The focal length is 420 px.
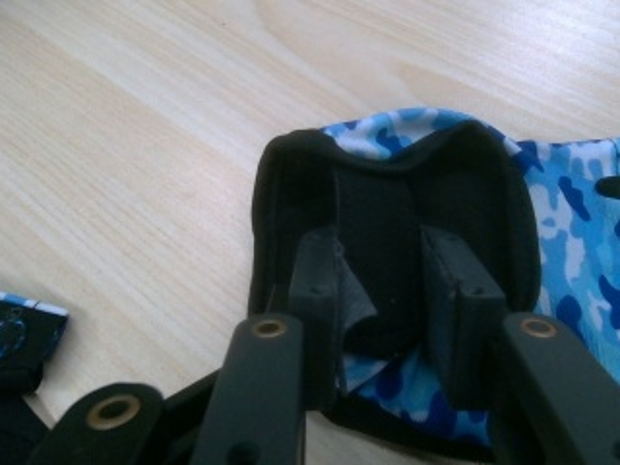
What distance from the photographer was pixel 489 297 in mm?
69

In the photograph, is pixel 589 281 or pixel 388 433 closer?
pixel 388 433

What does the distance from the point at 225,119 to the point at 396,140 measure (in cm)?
6.8

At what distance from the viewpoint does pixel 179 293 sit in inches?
4.85

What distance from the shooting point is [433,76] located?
0.480ft

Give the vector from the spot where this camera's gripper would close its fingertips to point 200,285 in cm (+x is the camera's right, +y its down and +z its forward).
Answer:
(-4.8, 0.9, 1.2)

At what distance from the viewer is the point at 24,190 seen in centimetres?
14.4

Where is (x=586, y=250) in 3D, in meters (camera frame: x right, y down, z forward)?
(0.074, 0.005, 0.108)

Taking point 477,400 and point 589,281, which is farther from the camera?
point 589,281

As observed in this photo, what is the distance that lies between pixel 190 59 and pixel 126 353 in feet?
0.354

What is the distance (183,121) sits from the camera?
0.149 meters

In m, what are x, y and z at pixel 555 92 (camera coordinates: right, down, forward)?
(0.084, -0.048, 0.138)

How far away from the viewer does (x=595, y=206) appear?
0.112 metres

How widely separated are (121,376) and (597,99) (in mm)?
171

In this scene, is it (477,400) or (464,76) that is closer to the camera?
(477,400)

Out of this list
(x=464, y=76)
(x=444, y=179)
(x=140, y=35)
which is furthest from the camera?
(x=140, y=35)

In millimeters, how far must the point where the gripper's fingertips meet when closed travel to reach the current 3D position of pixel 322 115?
58

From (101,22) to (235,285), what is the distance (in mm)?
130

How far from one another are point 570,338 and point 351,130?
68 millimetres

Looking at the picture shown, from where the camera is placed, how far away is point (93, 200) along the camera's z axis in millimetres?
140

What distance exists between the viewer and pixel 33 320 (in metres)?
0.114

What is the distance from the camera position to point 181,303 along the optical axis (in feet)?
0.400

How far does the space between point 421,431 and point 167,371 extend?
0.225ft

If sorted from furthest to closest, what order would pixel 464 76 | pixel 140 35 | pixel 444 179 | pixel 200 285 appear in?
pixel 140 35, pixel 464 76, pixel 200 285, pixel 444 179

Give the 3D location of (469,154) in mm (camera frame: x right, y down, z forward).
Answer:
(38, -19, 97)

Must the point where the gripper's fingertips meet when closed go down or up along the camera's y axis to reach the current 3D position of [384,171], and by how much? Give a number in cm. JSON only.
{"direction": "up", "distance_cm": 2.1}

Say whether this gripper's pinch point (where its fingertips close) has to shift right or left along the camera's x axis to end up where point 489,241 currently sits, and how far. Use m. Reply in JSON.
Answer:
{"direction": "right", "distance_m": 0.023}
